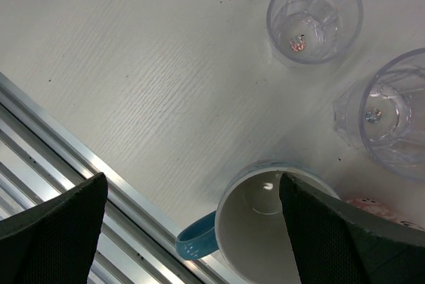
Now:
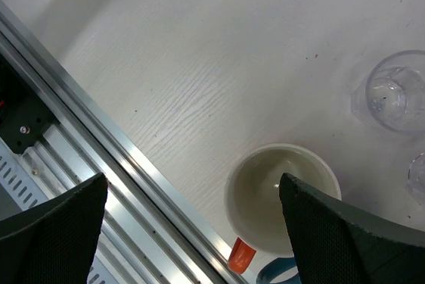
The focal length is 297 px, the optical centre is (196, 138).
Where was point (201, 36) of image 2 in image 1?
out of view
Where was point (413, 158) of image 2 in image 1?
[338, 97]
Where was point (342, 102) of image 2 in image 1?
[261, 46]
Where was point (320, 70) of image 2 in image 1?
[235, 13]
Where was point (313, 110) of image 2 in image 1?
[233, 58]
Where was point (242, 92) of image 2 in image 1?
[157, 47]
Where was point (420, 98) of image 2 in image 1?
[339, 32]
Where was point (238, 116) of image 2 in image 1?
[156, 73]
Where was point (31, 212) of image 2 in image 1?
on the gripper
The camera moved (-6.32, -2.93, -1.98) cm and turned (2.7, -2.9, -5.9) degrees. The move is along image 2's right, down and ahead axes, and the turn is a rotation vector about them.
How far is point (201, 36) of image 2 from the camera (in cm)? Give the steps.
Match in image 1: out of view, so can't triangulate
Depth ≈ 32.4 cm
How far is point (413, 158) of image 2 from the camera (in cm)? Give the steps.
Match in image 1: (338, 97)
Lens distortion: small
Corrected for the turn = (338, 97) rotated by (-2.7, 2.9, 5.9) degrees = (359, 126)
Disparity in x = 359 - 413 = -54 px
Pixels from centre = 359 - 196 = 163 px
Depth = (focal length * move right - pixels from centre * move ahead) / disparity = (297 * (-6.32) - 163 * (-1.98)) / (-54) = (-1877.04 - (-322.74)) / (-54) = -1554.3 / (-54) = 28.8 cm
